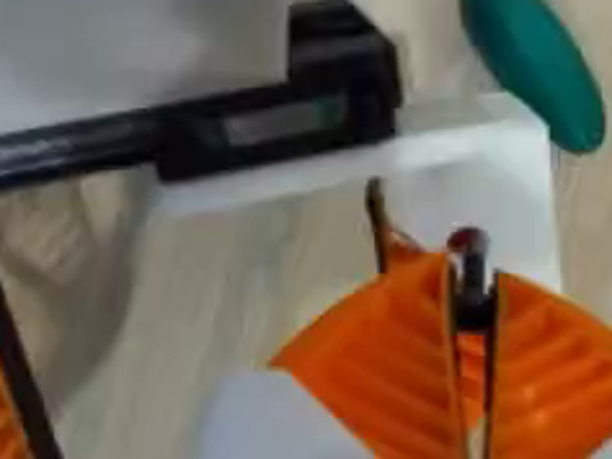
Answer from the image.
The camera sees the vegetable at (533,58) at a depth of 14.2 in.
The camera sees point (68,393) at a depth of 16.7 in.
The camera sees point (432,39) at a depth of 15.1 in.
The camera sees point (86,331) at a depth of 16.3 in.
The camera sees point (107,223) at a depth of 15.7 in.
